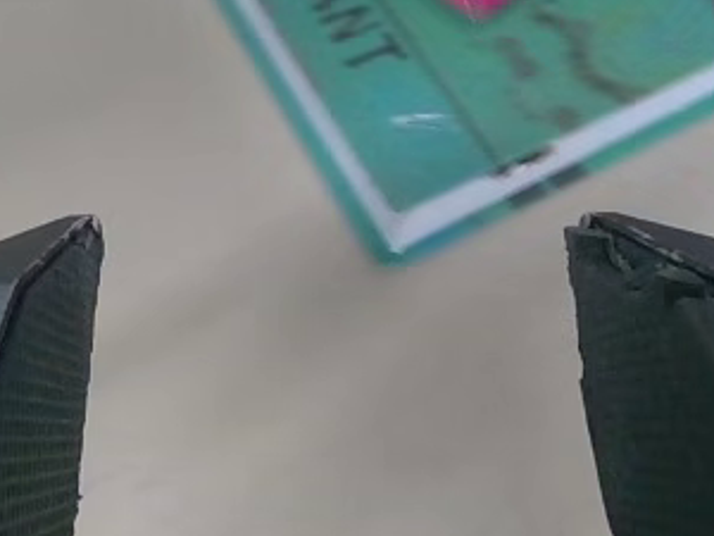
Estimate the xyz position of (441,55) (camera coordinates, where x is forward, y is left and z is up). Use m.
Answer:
(0.228, -0.020, 0.051)

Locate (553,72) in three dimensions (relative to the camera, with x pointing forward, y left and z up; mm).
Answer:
(225, -46, 46)

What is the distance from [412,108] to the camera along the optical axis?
226mm

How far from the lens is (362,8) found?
0.235 m

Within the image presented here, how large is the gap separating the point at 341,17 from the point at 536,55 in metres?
0.049

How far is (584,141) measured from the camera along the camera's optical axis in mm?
222

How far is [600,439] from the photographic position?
10.0 cm

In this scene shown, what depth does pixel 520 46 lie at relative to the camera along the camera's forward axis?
0.227m

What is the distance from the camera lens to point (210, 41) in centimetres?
24.9

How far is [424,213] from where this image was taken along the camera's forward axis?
0.224m

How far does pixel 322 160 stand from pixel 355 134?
1.2cm

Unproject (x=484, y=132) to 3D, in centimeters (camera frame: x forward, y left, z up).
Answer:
(22.1, -2.9, 3.2)

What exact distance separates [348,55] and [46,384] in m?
0.168

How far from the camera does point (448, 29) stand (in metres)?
0.230

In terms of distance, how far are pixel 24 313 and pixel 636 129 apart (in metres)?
0.182

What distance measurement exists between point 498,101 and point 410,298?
0.051 metres

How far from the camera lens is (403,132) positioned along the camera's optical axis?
0.736 ft
